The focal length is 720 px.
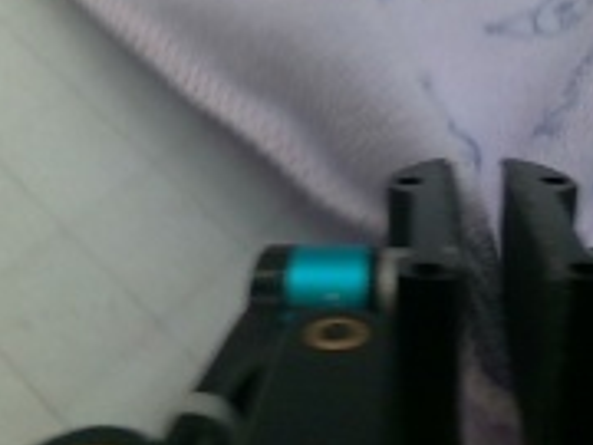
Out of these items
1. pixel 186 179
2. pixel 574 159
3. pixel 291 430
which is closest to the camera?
pixel 291 430

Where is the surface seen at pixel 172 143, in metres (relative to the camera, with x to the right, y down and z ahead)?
(-0.023, -0.015, 0.142)

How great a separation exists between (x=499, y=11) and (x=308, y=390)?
11.6cm

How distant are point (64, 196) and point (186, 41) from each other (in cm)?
3.6

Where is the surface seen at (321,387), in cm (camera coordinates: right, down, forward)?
(0.2, 1.4, 6.3)

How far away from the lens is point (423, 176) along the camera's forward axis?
0.096 metres

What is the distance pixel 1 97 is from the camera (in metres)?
0.147

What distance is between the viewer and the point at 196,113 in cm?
13.9

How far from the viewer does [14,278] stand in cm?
13.0

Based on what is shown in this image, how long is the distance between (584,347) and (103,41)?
11.4 cm

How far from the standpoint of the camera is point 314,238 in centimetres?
12.1

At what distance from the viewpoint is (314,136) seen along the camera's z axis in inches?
4.72

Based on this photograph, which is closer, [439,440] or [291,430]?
[291,430]

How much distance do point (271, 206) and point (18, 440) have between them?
5.3 cm

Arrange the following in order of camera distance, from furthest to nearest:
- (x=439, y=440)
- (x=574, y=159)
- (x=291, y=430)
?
1. (x=574, y=159)
2. (x=439, y=440)
3. (x=291, y=430)

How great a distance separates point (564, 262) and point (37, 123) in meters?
0.107

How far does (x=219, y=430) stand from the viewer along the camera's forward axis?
0.215 ft

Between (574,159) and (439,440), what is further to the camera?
(574,159)

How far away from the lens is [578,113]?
0.404ft

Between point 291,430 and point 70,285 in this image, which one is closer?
point 291,430

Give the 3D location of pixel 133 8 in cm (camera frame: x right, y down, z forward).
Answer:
(-3.1, -4.2, 14.3)

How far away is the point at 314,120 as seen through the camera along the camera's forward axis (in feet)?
0.391
